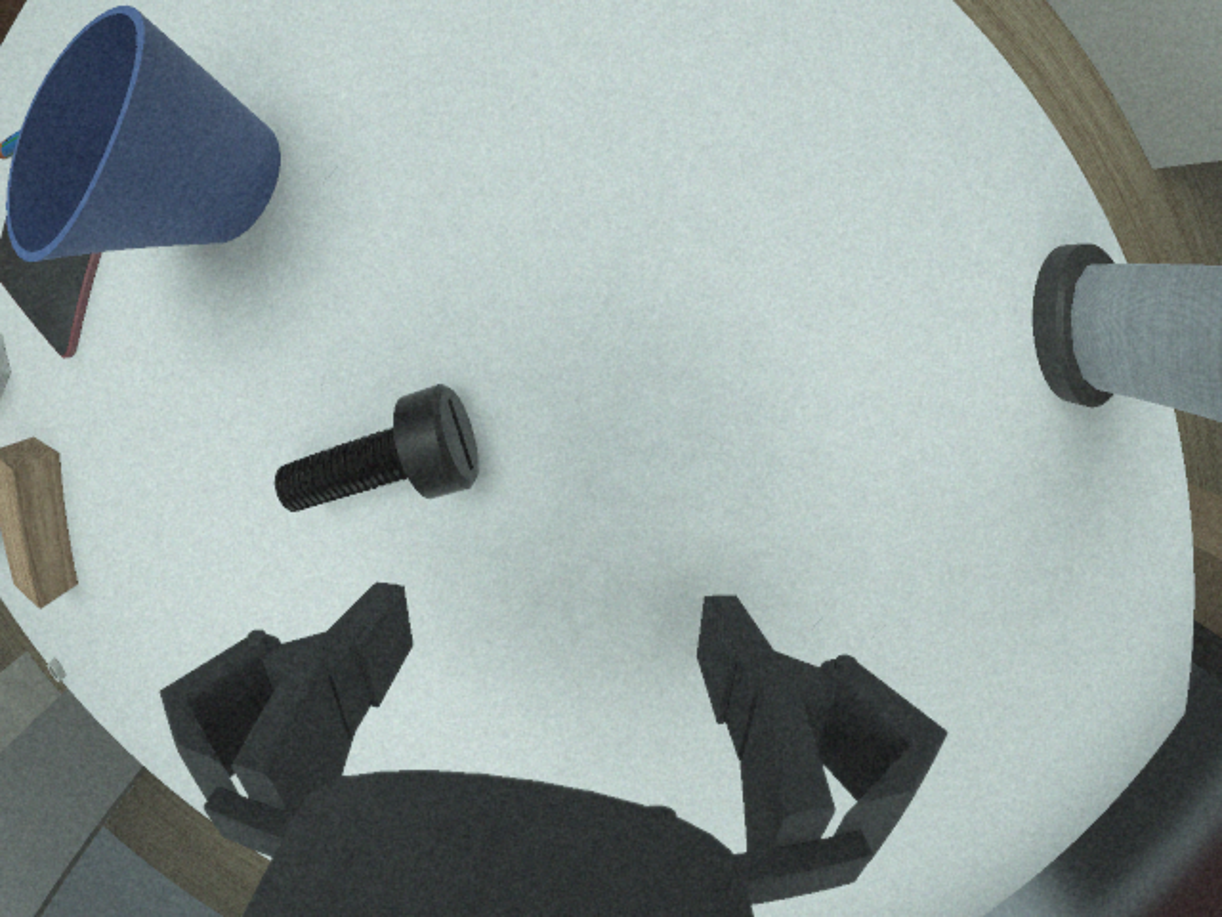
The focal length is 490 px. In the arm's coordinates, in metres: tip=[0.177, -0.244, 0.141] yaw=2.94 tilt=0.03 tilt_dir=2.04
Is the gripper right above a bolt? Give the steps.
Bolt: pixel (379, 459)
Where the gripper would land: (563, 516)
Gap right in the image ≈ -0.064 m
Gap up in the image ≈ 0.029 m
Image right, in the arm's axes = (cos(yaw), sin(yaw)) = (cos(2.94), sin(2.94)) = (-0.980, 0.200)
Image up, in the arm's axes = (-sin(yaw), cos(yaw)) = (-0.200, -0.980)
Move = gap right × image right + gap up × image up = -0.064 × (-0.980, 0.200) + 0.029 × (-0.200, -0.980) = (0.057, -0.041) m
Target = tip + move = (0.177, -0.244) + (0.057, -0.041) = (0.234, -0.285) m
Length of the move = √(0.057² + (-0.041)²) = 0.070 m
Lined up (within 0.02 m)? 0.070 ≥ 0.02, so no
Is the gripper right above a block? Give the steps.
Block: pixel (58, 520)
Where the gripper would land: (563, 516)
Gap right in the image ≈ -0.343 m
Gap up in the image ≈ -0.024 m
Image right, in the arm's axes = (cos(yaw), sin(yaw)) = (cos(2.94), sin(2.94)) = (-0.980, 0.200)
Image up, in the arm's axes = (-sin(yaw), cos(yaw)) = (-0.200, -0.980)
Move = gap right × image right + gap up × image up = -0.343 × (-0.980, 0.200) + (-0.024) × (-0.200, -0.980) = (0.341, -0.045) m
Target = tip + move = (0.177, -0.244) + (0.341, -0.045) = (0.518, -0.289) m
Length of the move = √(0.341² + (-0.045)²) = 0.344 m
Lined up (within 0.02 m)? 0.344 ≥ 0.02, so no
